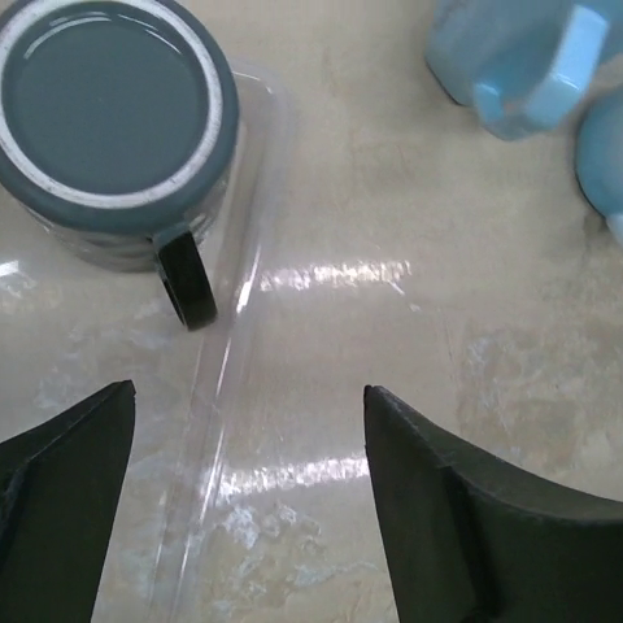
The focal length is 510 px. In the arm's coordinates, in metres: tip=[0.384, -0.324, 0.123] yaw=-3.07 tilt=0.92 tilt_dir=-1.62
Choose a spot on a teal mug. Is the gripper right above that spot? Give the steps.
Teal mug: at (104, 100)
Where the gripper would land: (223, 378)
Error right in the image ≈ -0.045 m
Error up in the image ≈ 0.091 m
Image right, in the arm's axes = (cos(yaw), sin(yaw)) = (cos(-3.07), sin(-3.07)) = (-0.997, -0.072)
Image up, in the arm's axes = (-sin(yaw), cos(yaw)) = (0.072, -0.997)
Move = error right × image right + error up × image up = -0.045 × (-0.997, -0.072) + 0.091 × (0.072, -0.997) = (0.051, -0.087) m
Goal = tip + move = (0.384, -0.324) + (0.051, -0.087) = (0.435, -0.411) m
Distance to move = √(0.051² + (-0.087)²) = 0.101 m
Lined up (within 0.02 m)? 0.101 ≥ 0.02, so no
